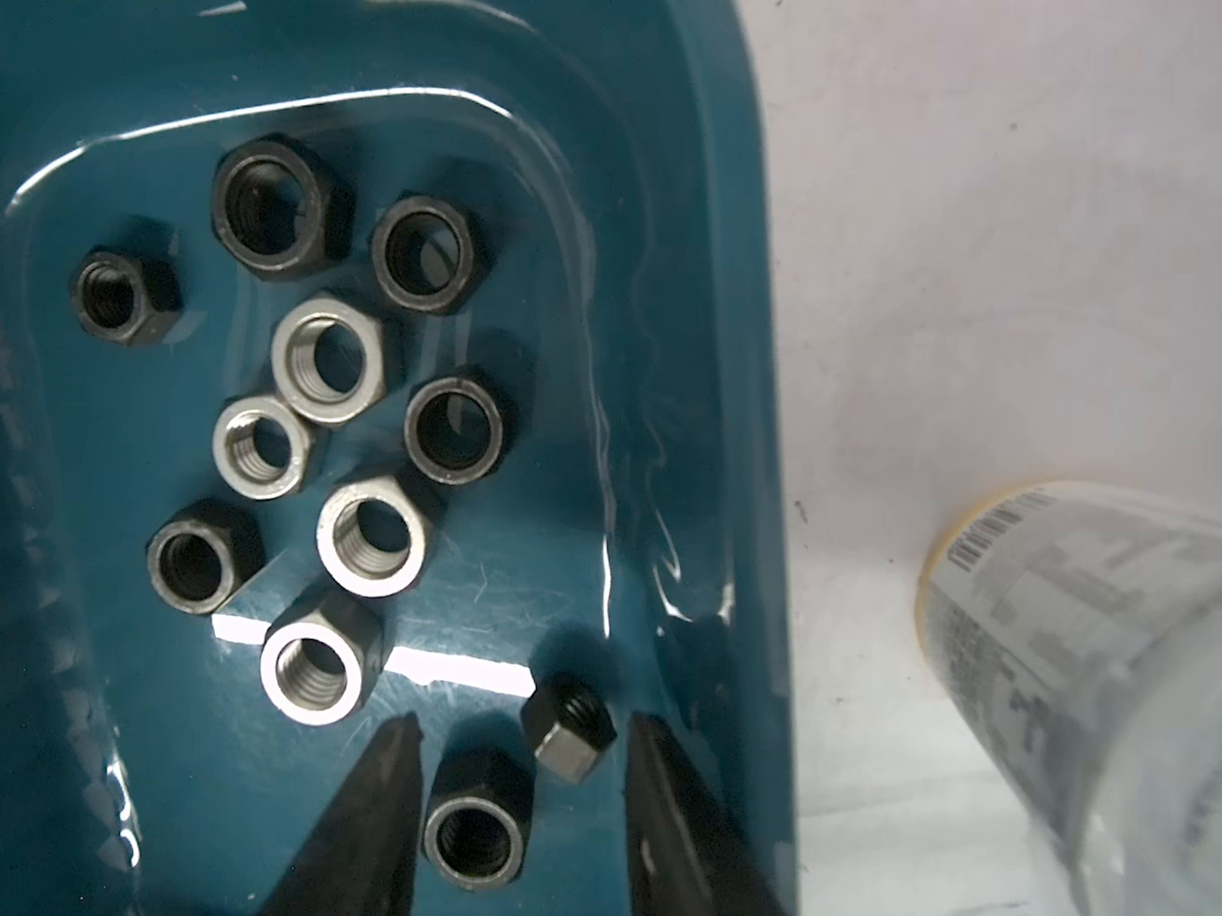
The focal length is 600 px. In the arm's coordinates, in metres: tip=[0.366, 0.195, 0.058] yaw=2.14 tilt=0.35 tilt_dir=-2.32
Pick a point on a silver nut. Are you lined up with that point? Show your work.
Silver nut: at (316, 399)
Spot straight below the gripper: (550, 629)
Error right in the image ≈ -0.048 m
Error up in the image ≈ 0.048 m
Image right, in the arm's axes = (cos(yaw), sin(yaw)) = (cos(2.14), sin(2.14)) = (-0.539, 0.842)
Image up, in the arm's axes = (-sin(yaw), cos(yaw)) = (-0.842, -0.539)
Move = error right · image right + error up · image up = -0.048 · (-0.539, 0.842) + 0.048 · (-0.842, -0.539) = (-0.015, -0.066) m
Target = tip + move = (0.366, 0.195) + (-0.015, -0.066) = (0.351, 0.129) m
Distance to move = √((-0.015)² + (-0.066)²) = 0.068 m
Lined up (within 0.02 m)? 0.068 ≥ 0.02, so no
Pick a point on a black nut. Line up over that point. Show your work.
Black nut: at (281, 199)
Spot straight below the gripper: (550, 629)
Error right in the image ≈ -0.053 m
Error up in the image ≈ 0.085 m
Image right, in the arm's axes = (cos(yaw), sin(yaw)) = (cos(2.14), sin(2.14)) = (-0.539, 0.842)
Image up, in the arm's axes = (-sin(yaw), cos(yaw)) = (-0.842, -0.539)
Move = error right · image right + error up · image up = -0.053 · (-0.539, 0.842) + 0.085 · (-0.842, -0.539) = (-0.043, -0.090) m
Target = tip + move = (0.366, 0.195) + (-0.043, -0.090) = (0.323, 0.105) m
Distance to move = √((-0.043)² + (-0.090)²) = 0.100 m
Lined up already (within 0.02 m)? 0.100 ≥ 0.02, so no
